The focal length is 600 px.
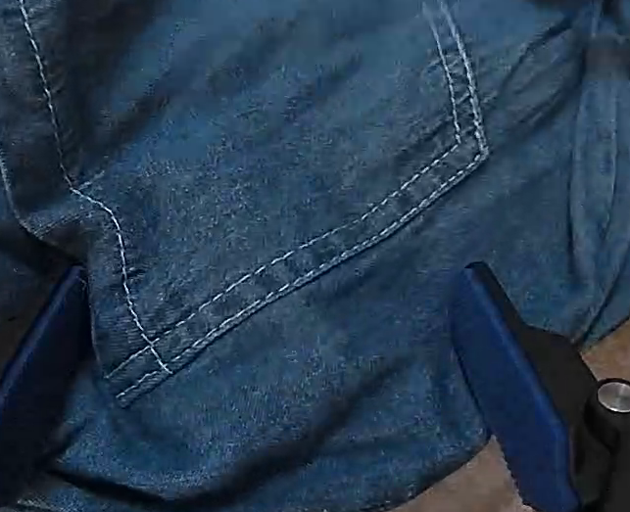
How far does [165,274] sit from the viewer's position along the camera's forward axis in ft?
0.351

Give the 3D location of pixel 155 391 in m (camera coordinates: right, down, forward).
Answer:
(-0.028, 0.025, 0.104)

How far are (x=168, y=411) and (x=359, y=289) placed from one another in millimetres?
42

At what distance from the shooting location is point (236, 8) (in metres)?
0.122

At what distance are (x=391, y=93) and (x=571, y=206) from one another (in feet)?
0.169

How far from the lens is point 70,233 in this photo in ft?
0.341

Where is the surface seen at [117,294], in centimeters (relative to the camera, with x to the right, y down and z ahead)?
(-3.5, 0.8, 10.5)

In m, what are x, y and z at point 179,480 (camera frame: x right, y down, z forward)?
(-0.022, 0.040, 0.098)

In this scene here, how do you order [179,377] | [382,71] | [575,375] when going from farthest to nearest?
[382,71] → [179,377] → [575,375]

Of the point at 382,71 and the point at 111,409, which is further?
the point at 382,71

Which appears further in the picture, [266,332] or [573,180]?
[573,180]

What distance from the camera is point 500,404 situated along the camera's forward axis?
9.3 centimetres

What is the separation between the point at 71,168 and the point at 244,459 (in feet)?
0.202

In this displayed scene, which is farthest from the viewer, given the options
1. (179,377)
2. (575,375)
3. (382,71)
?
(382,71)

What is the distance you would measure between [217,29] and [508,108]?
0.069 meters

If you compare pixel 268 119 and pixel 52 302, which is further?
pixel 268 119

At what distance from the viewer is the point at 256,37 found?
12.1 cm

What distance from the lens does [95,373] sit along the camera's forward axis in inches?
4.08

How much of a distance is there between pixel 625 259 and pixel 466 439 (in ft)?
0.192

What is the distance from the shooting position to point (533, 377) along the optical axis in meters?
0.085

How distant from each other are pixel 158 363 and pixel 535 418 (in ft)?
0.208

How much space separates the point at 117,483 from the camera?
0.320 feet

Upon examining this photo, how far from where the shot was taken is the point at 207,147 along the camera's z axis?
0.374 ft
